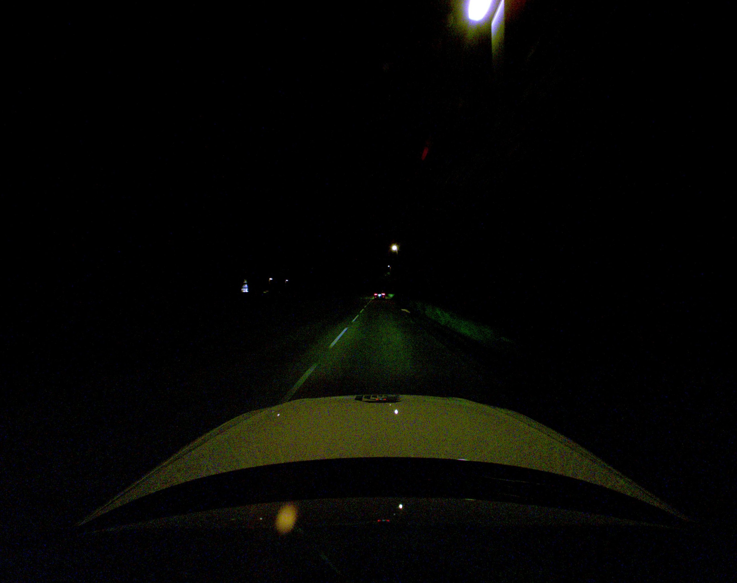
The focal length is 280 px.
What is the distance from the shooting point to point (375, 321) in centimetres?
1405

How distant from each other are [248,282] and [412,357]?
35.4ft

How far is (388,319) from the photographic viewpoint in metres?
14.7

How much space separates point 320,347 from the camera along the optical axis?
307 inches

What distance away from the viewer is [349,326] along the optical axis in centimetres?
1231

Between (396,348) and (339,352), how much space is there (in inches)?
60.7

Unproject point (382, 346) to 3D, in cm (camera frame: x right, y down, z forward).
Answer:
(25, 156, 776)

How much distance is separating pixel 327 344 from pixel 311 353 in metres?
1.17

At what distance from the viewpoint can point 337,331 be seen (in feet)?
35.7

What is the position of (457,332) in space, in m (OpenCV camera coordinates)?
(2.64, 1.32, 8.65)

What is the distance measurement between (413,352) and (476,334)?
5.74ft

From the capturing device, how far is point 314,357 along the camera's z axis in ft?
21.6

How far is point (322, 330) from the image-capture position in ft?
37.3

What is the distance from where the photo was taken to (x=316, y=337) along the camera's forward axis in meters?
9.49

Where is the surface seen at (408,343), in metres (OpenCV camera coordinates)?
(1.01, 1.54, 8.02)

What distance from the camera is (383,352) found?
22.9 ft
